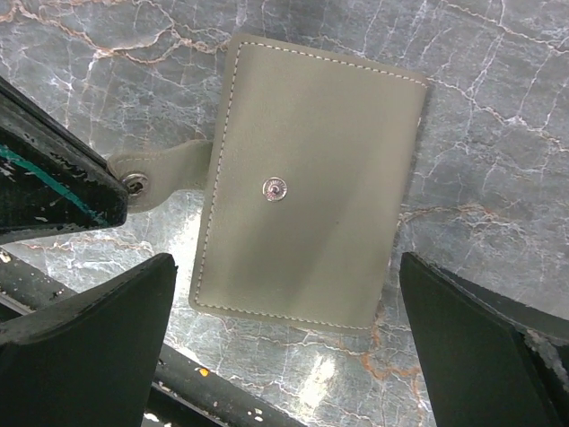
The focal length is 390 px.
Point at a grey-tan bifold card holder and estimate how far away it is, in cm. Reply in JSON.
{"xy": [304, 159], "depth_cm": 14.3}
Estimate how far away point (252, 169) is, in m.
0.142
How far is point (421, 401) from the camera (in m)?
0.170
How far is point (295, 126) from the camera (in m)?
0.141
